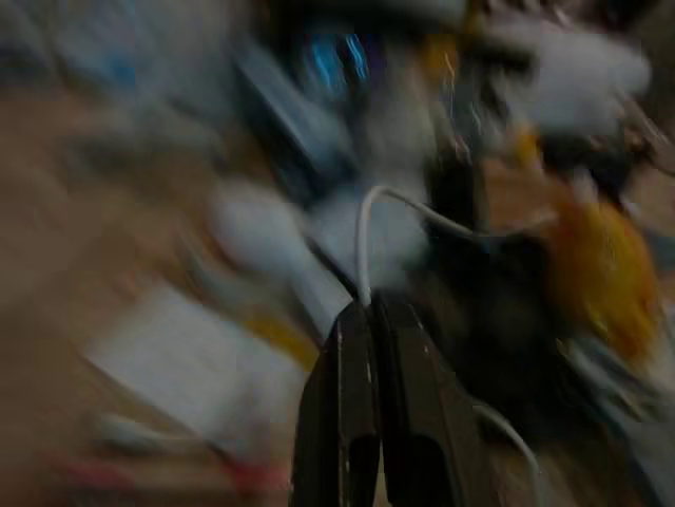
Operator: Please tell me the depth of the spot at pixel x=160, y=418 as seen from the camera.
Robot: 19.0 centimeters
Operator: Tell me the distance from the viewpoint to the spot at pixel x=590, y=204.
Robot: 28.9 centimeters
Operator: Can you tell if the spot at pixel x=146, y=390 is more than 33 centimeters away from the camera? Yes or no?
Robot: no
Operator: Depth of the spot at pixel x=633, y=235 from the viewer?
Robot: 28.8 centimeters
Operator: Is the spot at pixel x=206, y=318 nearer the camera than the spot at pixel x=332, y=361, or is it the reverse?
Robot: the spot at pixel x=332, y=361
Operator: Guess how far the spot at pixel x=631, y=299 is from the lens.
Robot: 27.1 centimeters
